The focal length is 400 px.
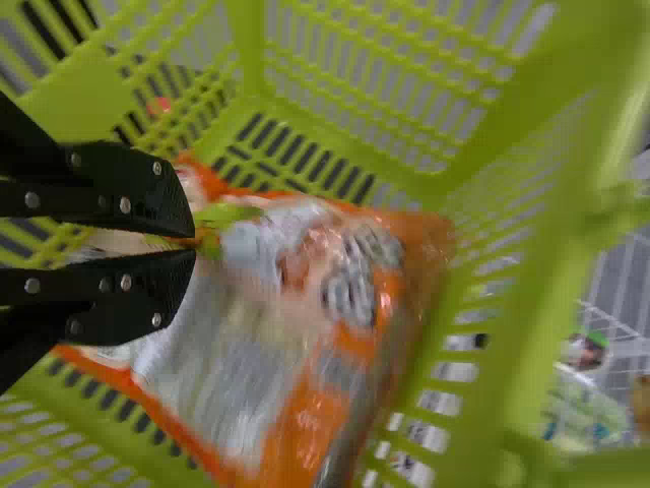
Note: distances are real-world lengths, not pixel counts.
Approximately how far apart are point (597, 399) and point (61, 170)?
1.985ft

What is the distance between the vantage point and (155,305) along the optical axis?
140 millimetres

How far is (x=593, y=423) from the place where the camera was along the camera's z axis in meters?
0.492

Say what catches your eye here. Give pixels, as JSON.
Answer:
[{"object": "orange snack bag", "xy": [304, 406]}]

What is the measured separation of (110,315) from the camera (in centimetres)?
12.1

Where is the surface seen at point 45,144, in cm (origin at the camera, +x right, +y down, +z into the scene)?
(-7.2, -2.5, 10.1)

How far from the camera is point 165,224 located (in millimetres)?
144

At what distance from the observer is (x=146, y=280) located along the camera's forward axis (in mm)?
136

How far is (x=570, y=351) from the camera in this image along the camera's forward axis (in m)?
0.529

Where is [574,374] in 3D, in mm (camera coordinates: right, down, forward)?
(318, 173, 514)

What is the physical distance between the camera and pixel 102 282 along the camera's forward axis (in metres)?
0.117

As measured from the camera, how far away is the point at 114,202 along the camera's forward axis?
0.399ft
